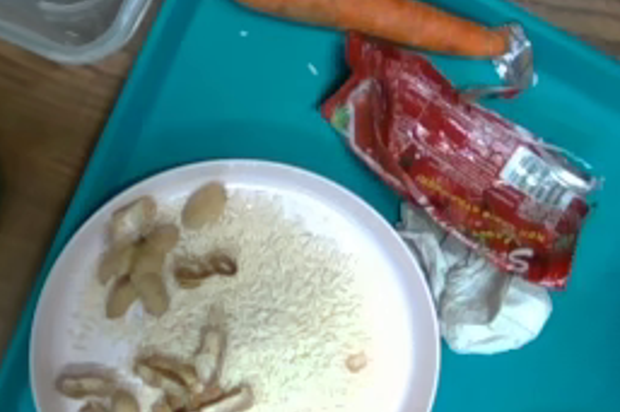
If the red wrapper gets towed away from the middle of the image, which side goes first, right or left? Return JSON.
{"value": "right"}
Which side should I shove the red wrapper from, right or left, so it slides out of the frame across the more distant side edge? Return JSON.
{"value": "right"}
